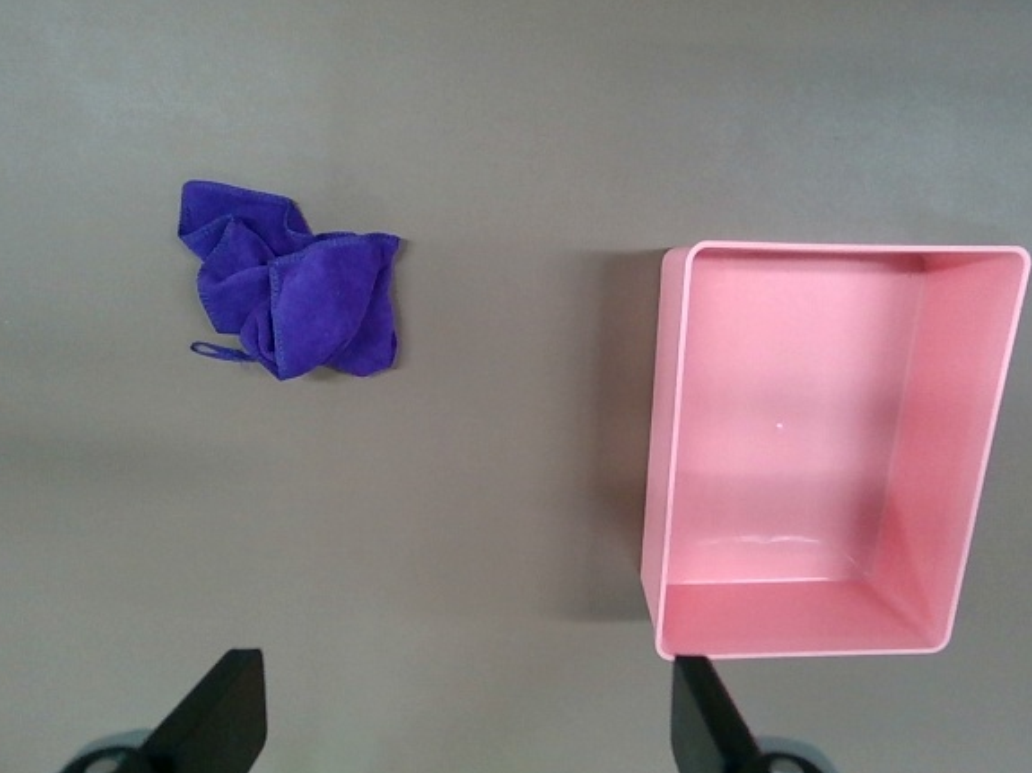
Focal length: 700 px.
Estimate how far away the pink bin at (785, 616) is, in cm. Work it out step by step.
Physical span ≈ 33.2 cm
Edge pixels: (819, 654), (846, 246)
Span in the image = √((846 − 819)² + (654 − 246)²) = 409 px
Distance = focal length × physical span / span in the image = 700 × 33.2 / 409 = 56.8 cm
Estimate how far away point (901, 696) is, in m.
0.696
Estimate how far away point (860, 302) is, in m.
0.578
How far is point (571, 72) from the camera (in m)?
0.516
